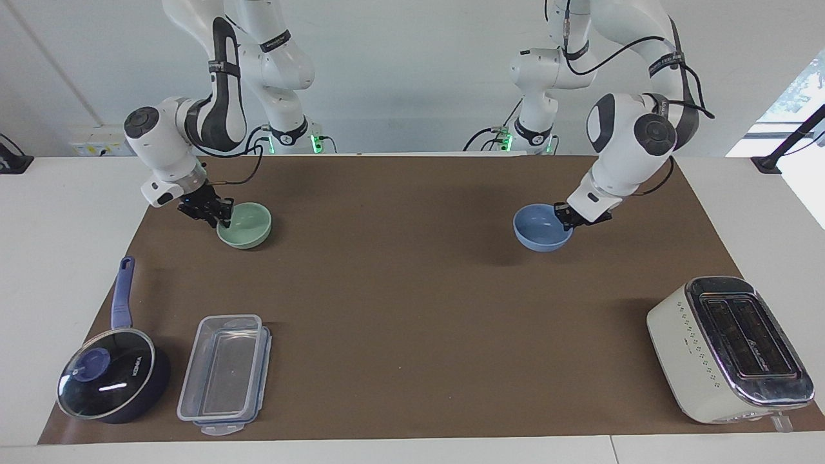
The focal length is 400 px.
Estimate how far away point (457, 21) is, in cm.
153.1
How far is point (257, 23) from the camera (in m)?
0.998
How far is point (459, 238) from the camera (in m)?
1.073
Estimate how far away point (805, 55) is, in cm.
171.2
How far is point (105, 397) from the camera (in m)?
0.802
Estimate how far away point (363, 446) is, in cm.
77.4
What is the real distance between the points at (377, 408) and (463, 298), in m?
0.319
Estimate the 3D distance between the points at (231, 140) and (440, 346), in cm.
63.0
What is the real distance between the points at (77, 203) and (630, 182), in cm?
138.1
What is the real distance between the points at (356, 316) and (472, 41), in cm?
123.9
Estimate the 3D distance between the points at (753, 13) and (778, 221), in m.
0.961
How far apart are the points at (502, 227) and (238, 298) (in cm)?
70.5
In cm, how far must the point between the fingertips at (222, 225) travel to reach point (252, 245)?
11.2
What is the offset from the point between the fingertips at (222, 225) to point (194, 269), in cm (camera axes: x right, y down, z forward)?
-4.8, 11.1, -4.2
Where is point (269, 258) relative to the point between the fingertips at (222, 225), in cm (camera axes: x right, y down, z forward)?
13.2, 8.5, -1.8
